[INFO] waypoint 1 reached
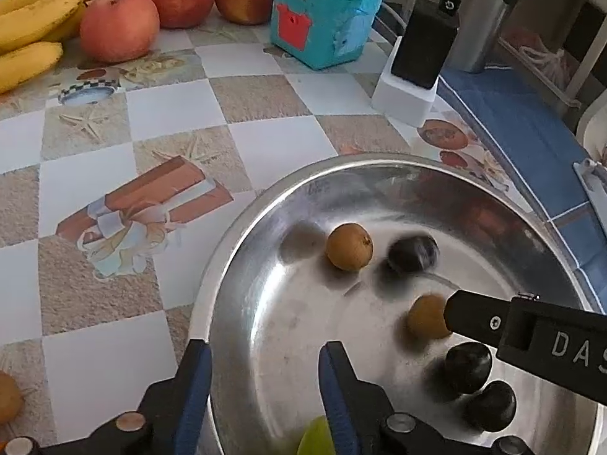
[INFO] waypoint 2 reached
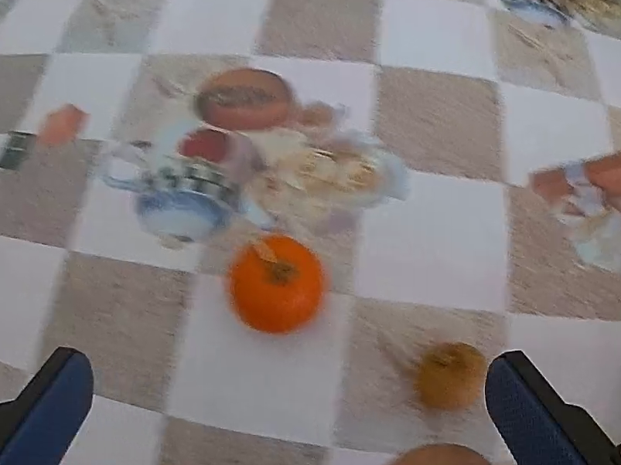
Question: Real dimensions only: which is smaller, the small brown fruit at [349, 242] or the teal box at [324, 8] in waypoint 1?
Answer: the small brown fruit

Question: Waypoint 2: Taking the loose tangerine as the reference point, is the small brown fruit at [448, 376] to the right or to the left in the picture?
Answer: right

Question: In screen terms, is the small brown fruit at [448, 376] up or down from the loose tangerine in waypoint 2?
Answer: down

